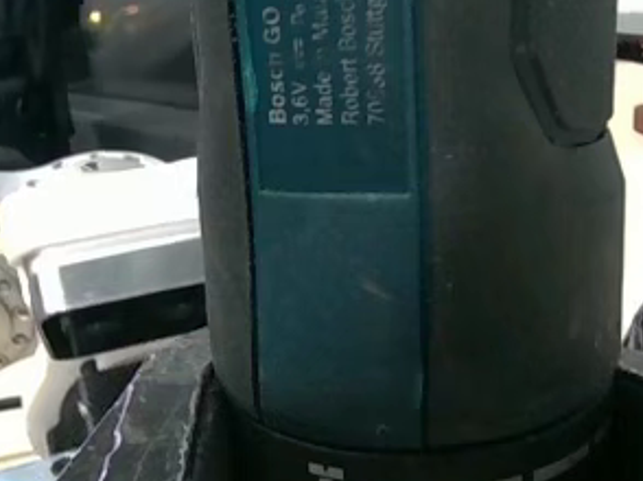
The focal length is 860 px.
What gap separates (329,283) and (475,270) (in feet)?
0.037

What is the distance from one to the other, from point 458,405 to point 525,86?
0.025 meters

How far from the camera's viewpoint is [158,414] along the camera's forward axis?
2.89 inches

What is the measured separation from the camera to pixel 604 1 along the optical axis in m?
0.067

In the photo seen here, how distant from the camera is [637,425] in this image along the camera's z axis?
7.8 centimetres

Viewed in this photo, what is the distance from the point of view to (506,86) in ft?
0.207

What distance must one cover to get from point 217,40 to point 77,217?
11.3 cm

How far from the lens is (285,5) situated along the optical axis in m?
0.064

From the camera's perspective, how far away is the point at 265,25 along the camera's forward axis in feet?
0.213

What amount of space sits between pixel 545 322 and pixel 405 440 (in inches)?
0.58

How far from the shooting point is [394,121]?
0.207 feet

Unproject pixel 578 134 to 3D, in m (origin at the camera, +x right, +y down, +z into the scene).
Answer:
(0.020, -0.008, 0.067)

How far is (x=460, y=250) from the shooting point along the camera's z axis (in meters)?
0.064

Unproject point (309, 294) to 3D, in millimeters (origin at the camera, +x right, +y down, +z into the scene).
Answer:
(-1, 4, 68)

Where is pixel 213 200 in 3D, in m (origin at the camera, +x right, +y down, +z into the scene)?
(-0.009, -0.003, 0.071)

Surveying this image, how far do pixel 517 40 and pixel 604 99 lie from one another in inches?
0.43

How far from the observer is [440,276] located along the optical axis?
0.065m

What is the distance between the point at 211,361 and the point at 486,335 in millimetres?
28
